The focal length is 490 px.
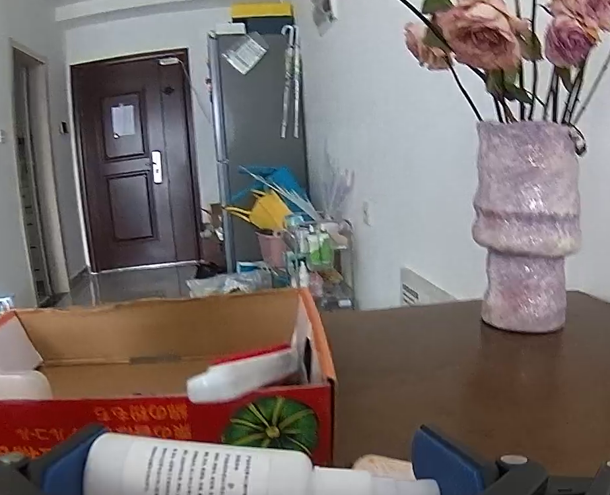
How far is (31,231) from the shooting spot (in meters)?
3.38

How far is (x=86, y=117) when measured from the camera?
437.4cm

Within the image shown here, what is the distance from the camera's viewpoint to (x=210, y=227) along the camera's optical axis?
430.3 cm

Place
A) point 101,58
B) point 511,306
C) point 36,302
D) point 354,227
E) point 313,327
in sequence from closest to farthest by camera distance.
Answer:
point 313,327
point 511,306
point 354,227
point 36,302
point 101,58

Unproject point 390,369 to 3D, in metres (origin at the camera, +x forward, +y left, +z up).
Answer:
(0.463, -0.084, -0.117)

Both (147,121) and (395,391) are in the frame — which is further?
(147,121)

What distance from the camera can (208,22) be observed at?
14.383 ft

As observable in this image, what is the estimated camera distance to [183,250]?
4.76 m

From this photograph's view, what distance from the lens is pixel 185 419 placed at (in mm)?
275

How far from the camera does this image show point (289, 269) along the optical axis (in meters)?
2.33

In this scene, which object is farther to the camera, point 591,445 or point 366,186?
point 366,186

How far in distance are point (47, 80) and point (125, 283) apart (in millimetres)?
1959

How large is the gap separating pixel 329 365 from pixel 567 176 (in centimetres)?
36.9

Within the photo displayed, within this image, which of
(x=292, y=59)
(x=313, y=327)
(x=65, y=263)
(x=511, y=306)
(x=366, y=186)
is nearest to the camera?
(x=313, y=327)

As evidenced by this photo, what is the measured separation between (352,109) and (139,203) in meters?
3.17

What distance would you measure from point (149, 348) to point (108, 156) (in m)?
4.46

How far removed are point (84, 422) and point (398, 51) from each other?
1.43 meters

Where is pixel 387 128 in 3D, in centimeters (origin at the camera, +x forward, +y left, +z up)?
(162.0, -28.1, 40.7)

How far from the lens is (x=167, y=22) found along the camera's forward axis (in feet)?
14.17

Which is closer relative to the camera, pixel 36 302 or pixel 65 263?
pixel 36 302

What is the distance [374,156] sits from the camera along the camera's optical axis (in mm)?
1793

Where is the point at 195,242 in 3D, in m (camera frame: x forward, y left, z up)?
(4.771, 1.070, 0.055)

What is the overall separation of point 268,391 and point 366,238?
169.7 cm
